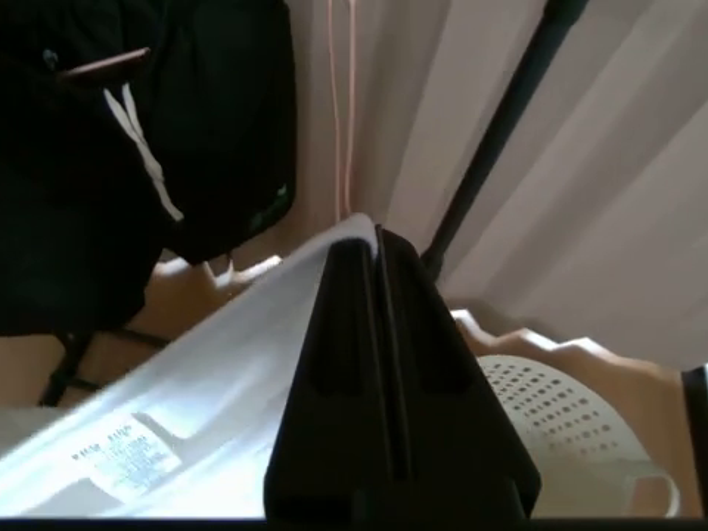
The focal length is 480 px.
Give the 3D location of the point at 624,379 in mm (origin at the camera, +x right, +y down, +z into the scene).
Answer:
(813, 345, 1457)

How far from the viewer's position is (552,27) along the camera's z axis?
0.30 meters

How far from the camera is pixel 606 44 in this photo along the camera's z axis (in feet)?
2.29

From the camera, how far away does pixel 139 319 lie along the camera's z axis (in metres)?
1.36

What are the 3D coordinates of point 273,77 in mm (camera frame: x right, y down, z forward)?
(-93, -217, 549)

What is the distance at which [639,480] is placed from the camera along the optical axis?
1.03m

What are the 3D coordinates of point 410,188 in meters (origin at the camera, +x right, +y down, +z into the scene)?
(0.121, -0.165, 1.032)

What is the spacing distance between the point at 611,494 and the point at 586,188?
0.66 meters

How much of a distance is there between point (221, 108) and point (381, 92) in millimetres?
430

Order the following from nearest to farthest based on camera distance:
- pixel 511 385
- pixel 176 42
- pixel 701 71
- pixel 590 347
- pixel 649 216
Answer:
pixel 176 42, pixel 701 71, pixel 649 216, pixel 511 385, pixel 590 347

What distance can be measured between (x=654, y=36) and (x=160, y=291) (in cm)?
130.7

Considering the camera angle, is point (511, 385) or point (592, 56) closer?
point (592, 56)

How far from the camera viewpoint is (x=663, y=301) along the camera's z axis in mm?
1187

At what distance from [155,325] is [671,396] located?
1.54m

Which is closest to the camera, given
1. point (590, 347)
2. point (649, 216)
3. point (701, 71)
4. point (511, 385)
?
point (701, 71)

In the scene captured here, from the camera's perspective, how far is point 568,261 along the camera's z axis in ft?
3.70

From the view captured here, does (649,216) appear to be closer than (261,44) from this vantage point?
No

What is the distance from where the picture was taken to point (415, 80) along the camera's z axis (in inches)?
32.38

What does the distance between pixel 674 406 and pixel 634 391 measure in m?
0.12

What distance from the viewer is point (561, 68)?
0.74m

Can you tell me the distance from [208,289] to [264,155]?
2.899 feet

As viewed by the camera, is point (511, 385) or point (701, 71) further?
point (511, 385)

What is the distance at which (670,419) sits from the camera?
1.41 m
